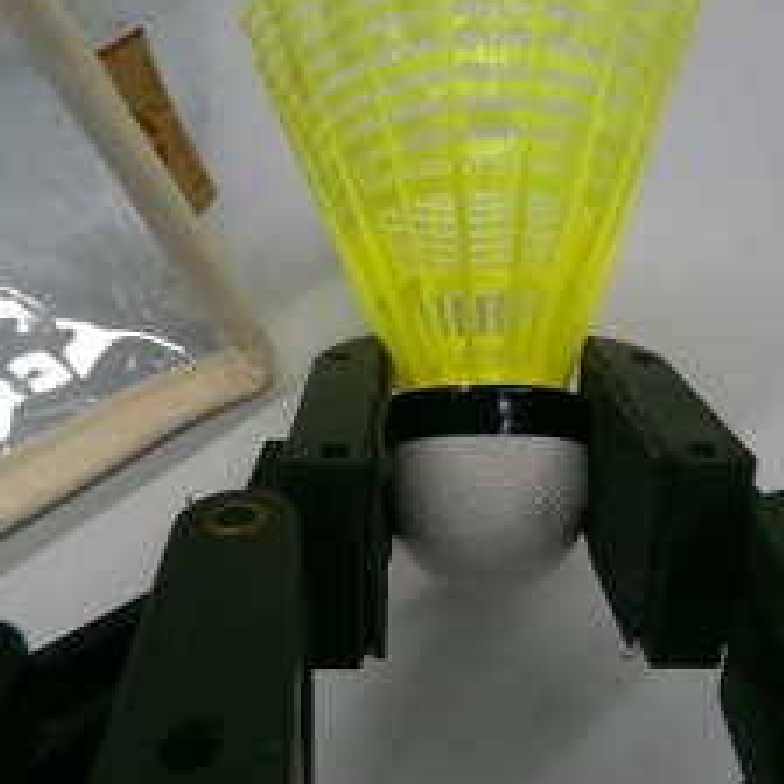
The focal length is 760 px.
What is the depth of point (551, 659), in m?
0.118
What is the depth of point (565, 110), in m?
0.081
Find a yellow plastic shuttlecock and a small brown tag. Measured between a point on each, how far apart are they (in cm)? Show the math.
Yellow plastic shuttlecock: at (467, 96), depth ≈ 7.8 cm
Small brown tag: at (127, 57), depth ≈ 12.1 cm
Difference in the image plane ≈ 5.8 cm
Depth difference = 12.1 - 7.8 = 4.3 cm
Distance = sqrt(difference in the image plane^2 + depth difference^2) = sqrt(5.8^2 + 4.3^2) = 7.2 cm
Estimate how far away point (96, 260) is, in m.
0.159
